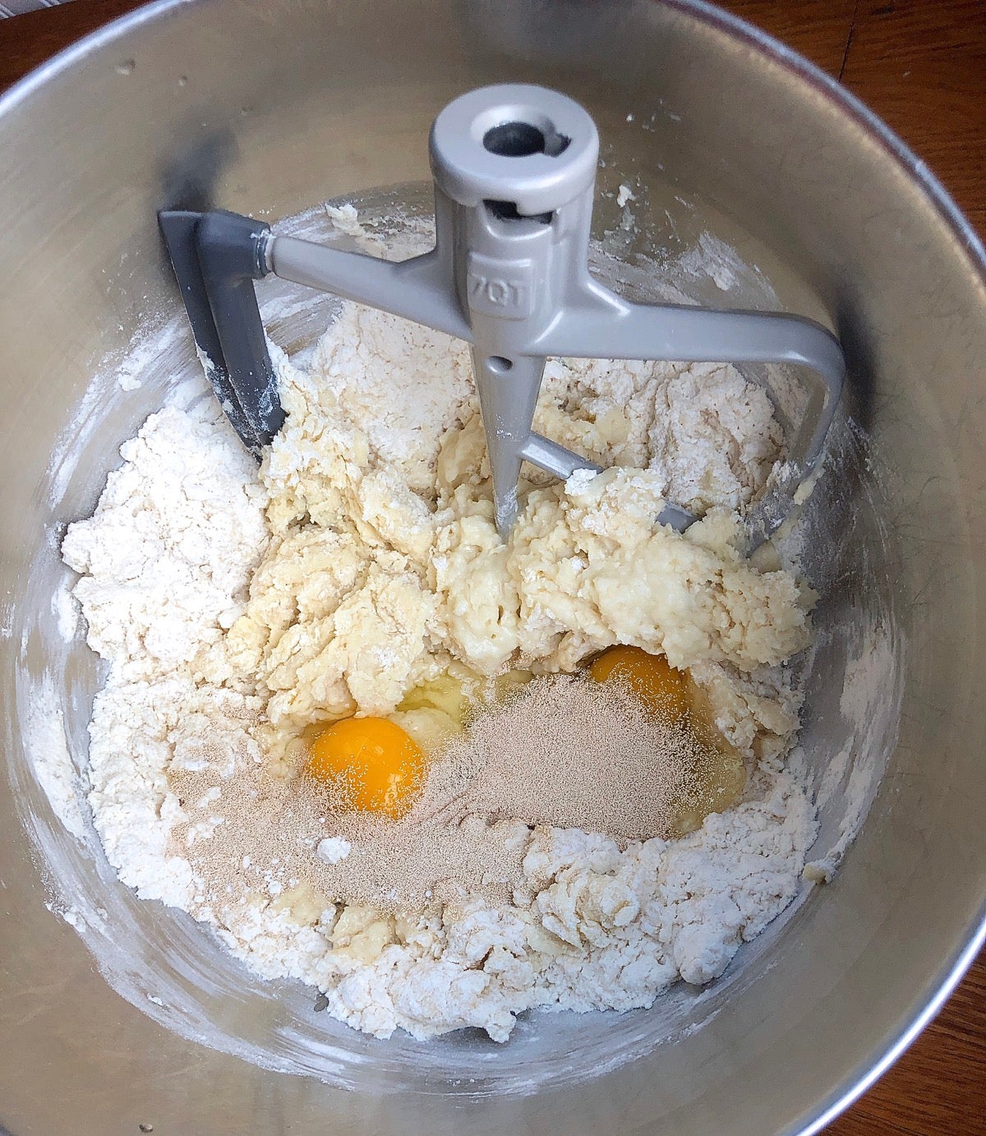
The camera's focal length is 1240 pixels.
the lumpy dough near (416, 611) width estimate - 218 mm
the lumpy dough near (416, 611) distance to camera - 349 mm
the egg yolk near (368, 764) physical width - 33 mm
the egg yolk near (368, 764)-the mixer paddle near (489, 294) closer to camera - the mixer paddle
